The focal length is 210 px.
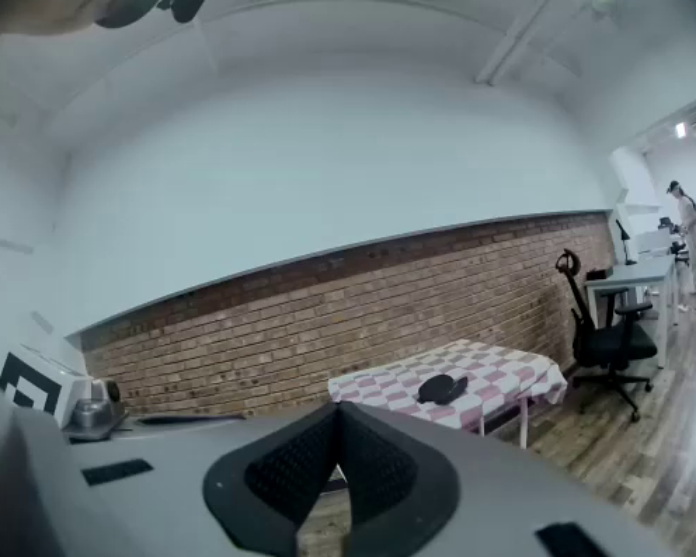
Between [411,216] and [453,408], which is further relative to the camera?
[411,216]

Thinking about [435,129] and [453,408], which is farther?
[435,129]

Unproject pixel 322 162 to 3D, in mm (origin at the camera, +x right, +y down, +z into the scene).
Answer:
(-138, -635, 1088)

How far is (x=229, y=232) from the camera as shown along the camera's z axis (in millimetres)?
987

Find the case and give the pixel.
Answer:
(441, 387)

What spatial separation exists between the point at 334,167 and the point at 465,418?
1.243 metres

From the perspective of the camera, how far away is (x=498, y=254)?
1.284 meters

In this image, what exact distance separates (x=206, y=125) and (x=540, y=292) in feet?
8.385

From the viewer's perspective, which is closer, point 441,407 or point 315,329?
point 441,407

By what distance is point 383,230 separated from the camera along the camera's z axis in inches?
42.29

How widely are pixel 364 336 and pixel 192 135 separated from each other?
5.249 feet

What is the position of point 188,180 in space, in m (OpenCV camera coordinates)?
(-0.888, -0.575, 0.988)

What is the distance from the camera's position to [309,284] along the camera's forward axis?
44.70 inches

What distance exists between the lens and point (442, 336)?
1.159 m

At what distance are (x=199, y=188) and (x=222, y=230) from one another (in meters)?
0.305

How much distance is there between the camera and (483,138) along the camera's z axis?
1261 millimetres

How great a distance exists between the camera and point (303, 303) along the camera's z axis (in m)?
1.117

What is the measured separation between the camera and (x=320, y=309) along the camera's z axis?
1.120 meters
